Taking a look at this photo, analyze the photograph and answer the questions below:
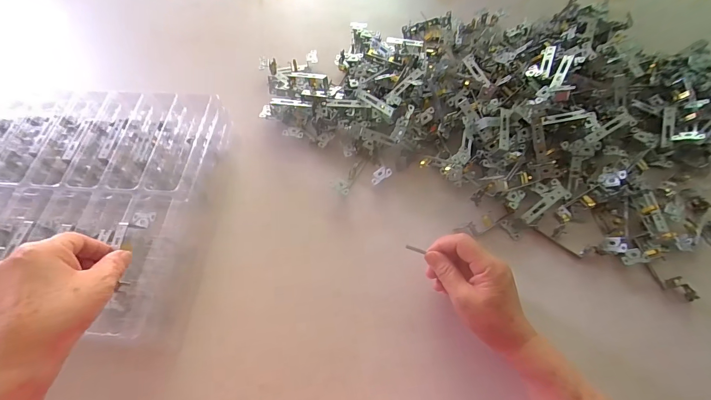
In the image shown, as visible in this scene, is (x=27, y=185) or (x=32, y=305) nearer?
(x=32, y=305)

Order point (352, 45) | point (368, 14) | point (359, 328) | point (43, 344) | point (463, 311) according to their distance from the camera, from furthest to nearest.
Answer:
point (368, 14) → point (352, 45) → point (359, 328) → point (463, 311) → point (43, 344)

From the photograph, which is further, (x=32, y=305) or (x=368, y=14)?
(x=368, y=14)

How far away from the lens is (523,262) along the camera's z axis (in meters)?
0.459

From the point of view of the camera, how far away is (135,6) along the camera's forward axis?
738 mm

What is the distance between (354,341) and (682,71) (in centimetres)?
62.9

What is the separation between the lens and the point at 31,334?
24.7 centimetres

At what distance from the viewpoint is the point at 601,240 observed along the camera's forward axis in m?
0.455

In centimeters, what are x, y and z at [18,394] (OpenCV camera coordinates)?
(-23.0, 13.3, 23.5)

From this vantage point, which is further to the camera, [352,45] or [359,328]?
[352,45]

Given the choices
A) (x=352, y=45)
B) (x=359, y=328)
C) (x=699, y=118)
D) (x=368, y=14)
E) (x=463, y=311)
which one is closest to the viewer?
(x=463, y=311)

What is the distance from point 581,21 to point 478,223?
1.395 feet

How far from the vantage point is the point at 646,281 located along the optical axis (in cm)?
43.5

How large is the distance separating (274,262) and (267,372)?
135mm

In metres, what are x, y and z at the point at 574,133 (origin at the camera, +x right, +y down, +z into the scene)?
(0.322, -0.098, 0.507)

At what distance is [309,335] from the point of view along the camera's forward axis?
1.423ft

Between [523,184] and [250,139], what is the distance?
42.3 centimetres

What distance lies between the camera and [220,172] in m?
0.537

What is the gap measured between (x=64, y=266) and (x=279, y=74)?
0.445 metres

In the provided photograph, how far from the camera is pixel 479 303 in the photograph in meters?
0.359

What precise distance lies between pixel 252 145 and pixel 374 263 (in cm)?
27.8

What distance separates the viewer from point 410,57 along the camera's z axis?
55.9 cm

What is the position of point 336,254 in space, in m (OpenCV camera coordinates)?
(-0.026, 0.075, 0.473)
